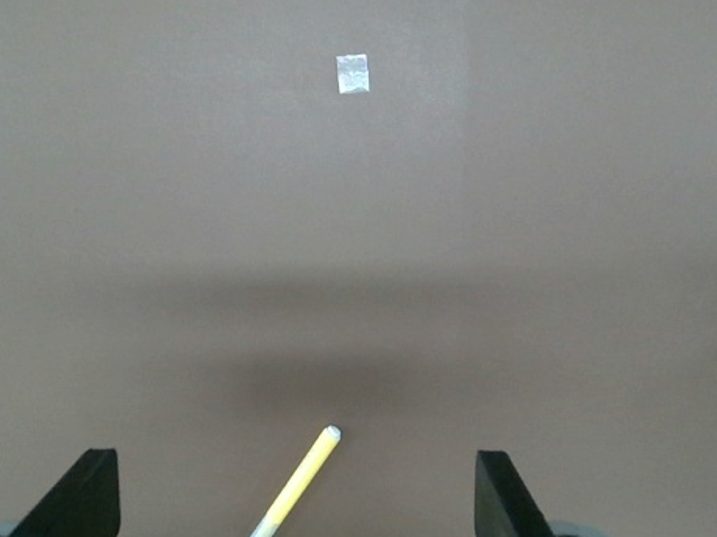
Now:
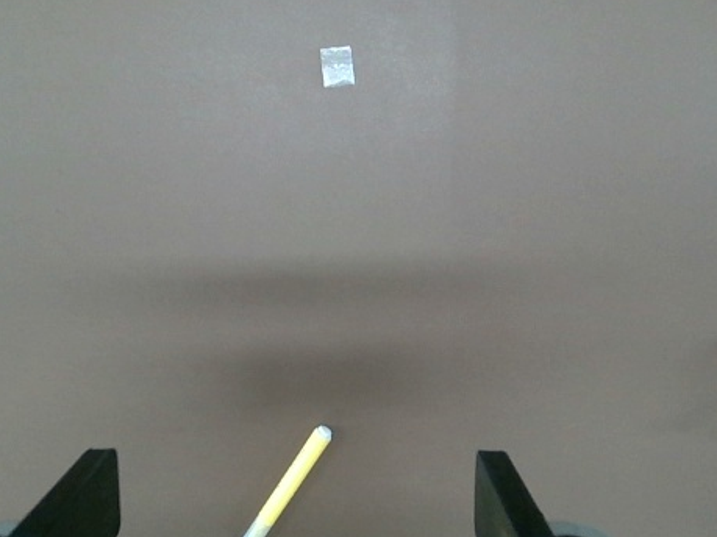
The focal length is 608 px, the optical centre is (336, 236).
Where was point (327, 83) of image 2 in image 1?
[342, 90]
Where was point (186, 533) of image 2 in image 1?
[194, 531]
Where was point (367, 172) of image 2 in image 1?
[380, 178]
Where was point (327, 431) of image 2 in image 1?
[336, 431]
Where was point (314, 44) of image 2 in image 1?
[331, 52]
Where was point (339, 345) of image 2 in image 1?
[349, 347]
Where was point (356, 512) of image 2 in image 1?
[363, 512]
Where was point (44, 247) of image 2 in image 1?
[59, 246]
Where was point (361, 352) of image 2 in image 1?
[371, 353]
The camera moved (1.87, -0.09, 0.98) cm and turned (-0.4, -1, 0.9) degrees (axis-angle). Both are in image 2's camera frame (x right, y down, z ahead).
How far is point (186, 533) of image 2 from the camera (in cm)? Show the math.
In image 1: (194, 531)
Lens distortion: small
Without the rotation = (194, 531) rotated by (0.4, 1, -0.9) degrees = (210, 527)
Parallax in x = 210 - 186 = 24 px
Pixels from centre = 210 - 336 = -126 px
Depth = (focal length * move right - pixels from centre * move ahead) / parallax = (608 * 1.87 - (-126) * 0.98) / 24 = (1136.96 - (-123.48)) / 24 = 1260.44 / 24 = 52.5 cm
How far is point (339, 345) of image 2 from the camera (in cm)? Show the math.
In image 1: (349, 347)
Lens distortion: small
Without the rotation = (349, 347) rotated by (0.4, 1, -0.9) degrees = (361, 342)
Parallax in x = 361 - 339 = 22 px
Pixels from centre = 361 - 336 = 25 px
Depth = (focal length * move right - pixels from centre * move ahead) / parallax = (608 * 1.87 - 25 * 0.98) / 22 = (1136.96 - 24.5) / 22 = 1112.46 / 22 = 50.6 cm
